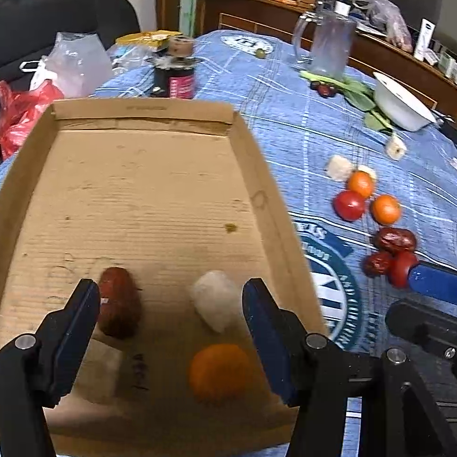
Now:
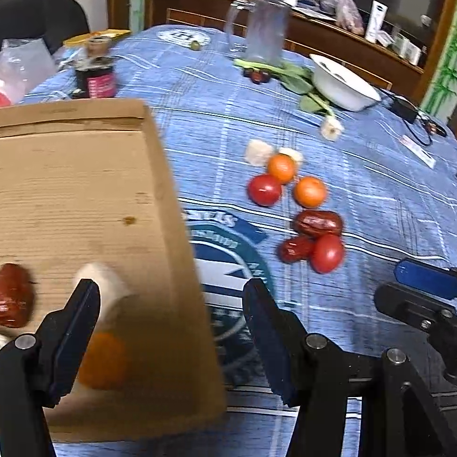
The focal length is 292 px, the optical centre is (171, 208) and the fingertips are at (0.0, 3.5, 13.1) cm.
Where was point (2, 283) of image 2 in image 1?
[110, 289]
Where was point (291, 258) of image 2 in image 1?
[374, 272]
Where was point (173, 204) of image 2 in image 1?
[282, 214]
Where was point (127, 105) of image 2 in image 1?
[217, 109]
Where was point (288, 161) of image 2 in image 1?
[367, 178]
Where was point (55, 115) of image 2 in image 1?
[142, 112]
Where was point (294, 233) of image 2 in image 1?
[374, 249]
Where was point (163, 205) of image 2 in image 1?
[264, 213]
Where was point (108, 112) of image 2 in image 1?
[197, 114]
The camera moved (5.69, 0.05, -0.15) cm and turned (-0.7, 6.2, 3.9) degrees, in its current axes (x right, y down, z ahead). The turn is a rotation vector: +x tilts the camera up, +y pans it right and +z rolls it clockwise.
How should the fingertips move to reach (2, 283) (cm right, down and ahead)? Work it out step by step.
Same point in image 1: (110, 289)
Lens distortion: too large to triangulate
Depth by eye ≈ 15.6 cm
Right of the camera ≈ -10.6 cm
Down from the camera ≈ 4.7 cm
Offset = (right, down, depth) - fingertips = (-10.6, 4.7, 15.6) - (0.0, 3.5, 13.1) = (-10.6, 1.2, 2.5) cm
Is that point where the fingertips would close? no
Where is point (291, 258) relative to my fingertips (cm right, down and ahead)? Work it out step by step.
Same point in image 1: (374, 272)
Lens distortion: too large to triangulate
Depth by eye ≈ 21.5 cm
Right of the camera ≈ 9.5 cm
Down from the camera ≈ 3.9 cm
Offset = (right, down, depth) - fingertips = (9.5, 3.9, 21.5) - (0.0, 3.5, 13.1) = (9.5, 0.4, 8.4) cm
Is that point where the fingertips would close? no
